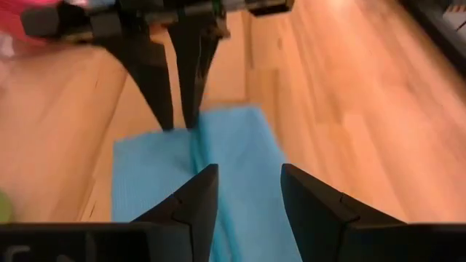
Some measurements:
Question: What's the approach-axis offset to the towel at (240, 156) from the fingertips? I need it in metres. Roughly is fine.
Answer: around 0.09 m

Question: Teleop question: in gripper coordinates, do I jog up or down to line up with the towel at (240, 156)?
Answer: down

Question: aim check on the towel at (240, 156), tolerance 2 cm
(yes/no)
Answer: no

